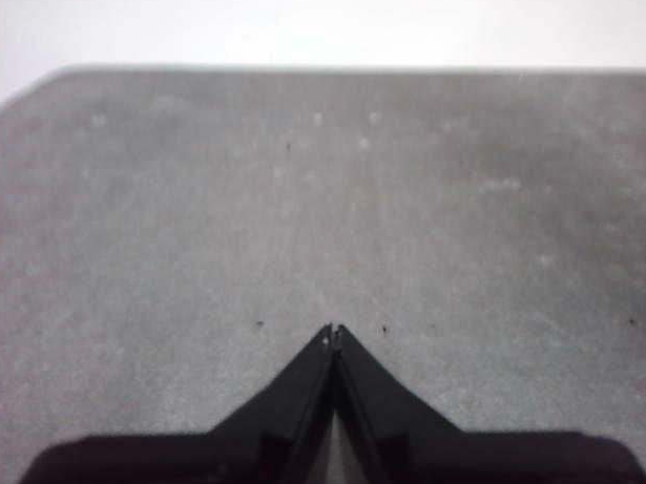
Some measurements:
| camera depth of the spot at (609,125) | 0.52m |
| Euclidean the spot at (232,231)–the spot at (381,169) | 0.16m |
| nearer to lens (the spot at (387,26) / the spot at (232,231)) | the spot at (232,231) |
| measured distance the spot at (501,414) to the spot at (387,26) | 0.57m |
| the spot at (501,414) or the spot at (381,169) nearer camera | the spot at (501,414) |
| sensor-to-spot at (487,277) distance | 0.31m |
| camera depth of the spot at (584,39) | 0.66m |
